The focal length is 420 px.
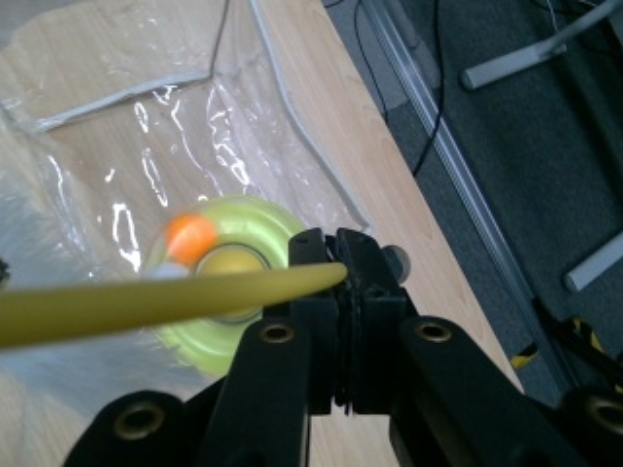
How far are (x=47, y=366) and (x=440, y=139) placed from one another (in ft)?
4.265

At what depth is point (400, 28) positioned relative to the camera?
56.70 inches

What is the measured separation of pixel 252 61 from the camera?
1.604 ft

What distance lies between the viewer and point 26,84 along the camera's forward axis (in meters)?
0.405

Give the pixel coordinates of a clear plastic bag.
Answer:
(127,125)

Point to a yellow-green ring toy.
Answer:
(259,228)

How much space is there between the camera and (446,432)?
2.18 inches

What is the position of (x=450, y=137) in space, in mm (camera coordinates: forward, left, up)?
(1421, -460, 320)

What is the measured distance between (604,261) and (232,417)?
1.831 meters

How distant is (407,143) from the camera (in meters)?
1.390

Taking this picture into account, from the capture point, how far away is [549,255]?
59.36 inches

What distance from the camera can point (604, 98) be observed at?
67.65 inches

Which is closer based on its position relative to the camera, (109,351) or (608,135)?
(109,351)

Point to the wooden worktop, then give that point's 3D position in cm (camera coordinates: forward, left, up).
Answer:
(359,125), at (52.9, -5.9, 13.4)

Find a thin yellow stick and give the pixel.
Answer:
(106, 308)

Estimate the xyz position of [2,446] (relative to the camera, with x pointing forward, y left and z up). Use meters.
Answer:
(0.359, 0.271, -0.187)

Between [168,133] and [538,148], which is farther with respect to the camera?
[538,148]

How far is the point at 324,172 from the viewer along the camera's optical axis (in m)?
0.503

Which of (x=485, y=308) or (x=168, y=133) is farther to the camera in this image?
(x=485, y=308)

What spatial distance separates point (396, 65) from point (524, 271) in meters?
0.821

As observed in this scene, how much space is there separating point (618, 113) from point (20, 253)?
2077mm
